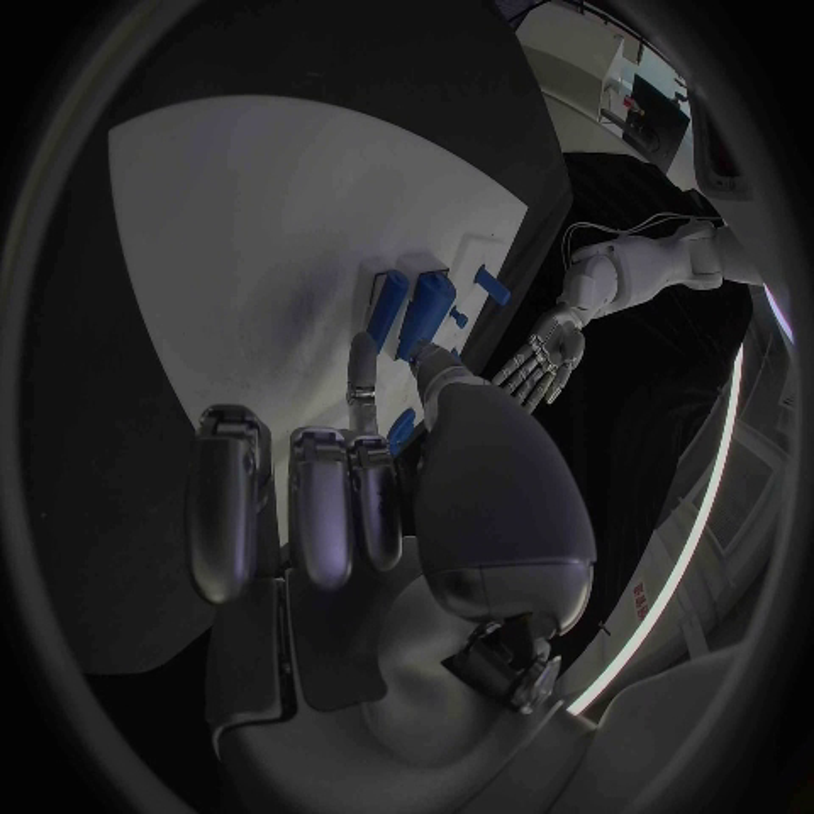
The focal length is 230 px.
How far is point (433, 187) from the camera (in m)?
0.126
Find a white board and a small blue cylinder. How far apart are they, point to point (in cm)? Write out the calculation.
White board: pixel (255, 233), depth ≈ 7.3 cm
Small blue cylinder: pixel (433, 295), depth ≈ 14.8 cm
Gap in the image plane ≈ 8.2 cm
Depth gap = 14.8 − 7.3 = 7.5 cm
Straight-line distance = √(gap in the image plane² + depth gap²) = √(8.2² + 7.5²) = 11.1 cm
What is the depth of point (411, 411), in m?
0.361
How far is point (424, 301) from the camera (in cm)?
15.1
